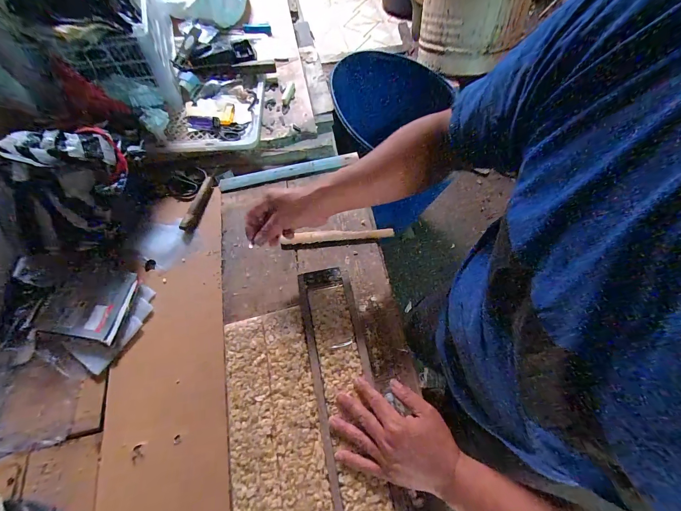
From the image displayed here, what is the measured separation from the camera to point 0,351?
21.34 inches

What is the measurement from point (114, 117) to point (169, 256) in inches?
13.83

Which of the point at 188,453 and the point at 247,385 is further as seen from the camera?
the point at 188,453

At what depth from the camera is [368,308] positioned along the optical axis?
519 mm

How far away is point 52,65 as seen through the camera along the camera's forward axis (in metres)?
0.627

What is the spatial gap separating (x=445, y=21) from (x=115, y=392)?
6.759 ft

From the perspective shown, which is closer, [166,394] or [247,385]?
[247,385]

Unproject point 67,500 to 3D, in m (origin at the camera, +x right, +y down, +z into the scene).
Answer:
(-0.427, 0.383, 0.461)

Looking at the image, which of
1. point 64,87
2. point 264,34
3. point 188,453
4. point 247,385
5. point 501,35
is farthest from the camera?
point 501,35

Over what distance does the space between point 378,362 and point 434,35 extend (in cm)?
187.2

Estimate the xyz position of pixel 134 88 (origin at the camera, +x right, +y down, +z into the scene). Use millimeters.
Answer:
(-510, -414, 731)

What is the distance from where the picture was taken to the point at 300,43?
102.5 centimetres

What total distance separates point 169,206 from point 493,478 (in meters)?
0.776

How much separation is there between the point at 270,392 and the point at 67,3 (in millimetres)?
823

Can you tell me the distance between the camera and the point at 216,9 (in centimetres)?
92.4

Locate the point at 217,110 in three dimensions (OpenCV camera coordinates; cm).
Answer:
(-32.8, -38.6, 78.5)

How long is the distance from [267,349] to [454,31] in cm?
191.5

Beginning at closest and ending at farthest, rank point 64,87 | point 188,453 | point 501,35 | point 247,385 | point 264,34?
point 247,385, point 188,453, point 64,87, point 264,34, point 501,35

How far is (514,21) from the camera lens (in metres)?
1.483

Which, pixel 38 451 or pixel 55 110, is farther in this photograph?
pixel 55 110

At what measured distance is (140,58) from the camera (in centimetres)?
67.5

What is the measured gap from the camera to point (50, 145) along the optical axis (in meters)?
0.549

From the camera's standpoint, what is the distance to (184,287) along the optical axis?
2.014 feet
